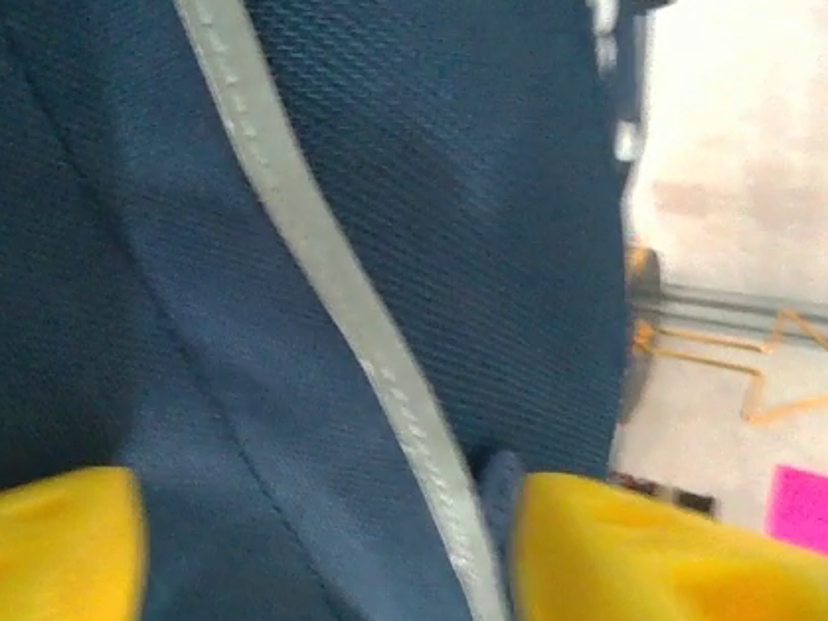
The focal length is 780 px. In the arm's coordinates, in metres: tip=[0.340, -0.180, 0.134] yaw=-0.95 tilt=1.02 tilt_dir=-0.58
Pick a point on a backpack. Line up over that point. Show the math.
Backpack: at (155, 135)
Going straight down, the gripper lands at: (244, 480)
Offset right in the image ≈ -0.009 m
Offset up in the image ≈ 0.046 m
Image right, in the arm's axes = (cos(yaw), sin(yaw)) = (cos(-0.95), sin(-0.95)) = (0.582, -0.813)
Image up, in the arm's axes = (-sin(yaw), cos(yaw)) = (0.813, 0.582)
Move = offset right · image right + offset up · image up = -0.009 · (0.582, -0.813) + 0.046 · (0.813, 0.582) = (0.032, 0.034) m
Target = tip + move = (0.340, -0.180) + (0.032, 0.034) = (0.372, -0.146) m
Length of the move = √(0.032² + 0.034²) = 0.047 m
Lined up before the move (within 0.02 m)? 0.047 ≥ 0.02, so no
